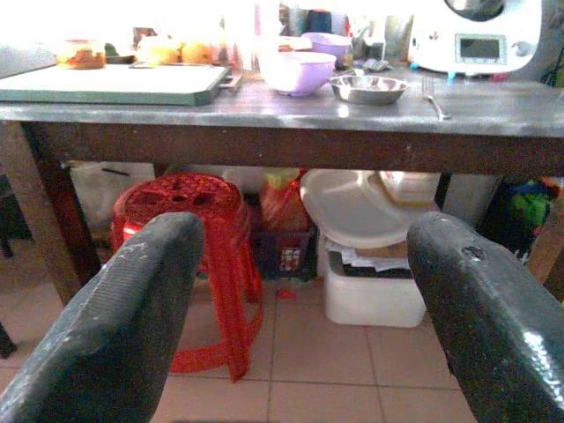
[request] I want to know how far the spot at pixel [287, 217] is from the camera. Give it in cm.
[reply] 114.3 cm, roughly.
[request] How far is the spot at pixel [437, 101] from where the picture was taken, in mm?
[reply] It's roughly 613 mm from the lens.
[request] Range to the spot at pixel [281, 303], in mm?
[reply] Roughly 1140 mm from the viewpoint.
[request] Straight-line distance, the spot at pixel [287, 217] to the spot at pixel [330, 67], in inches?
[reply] About 23.7 in, straight-line.
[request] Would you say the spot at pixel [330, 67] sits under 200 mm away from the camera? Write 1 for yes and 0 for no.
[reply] 0
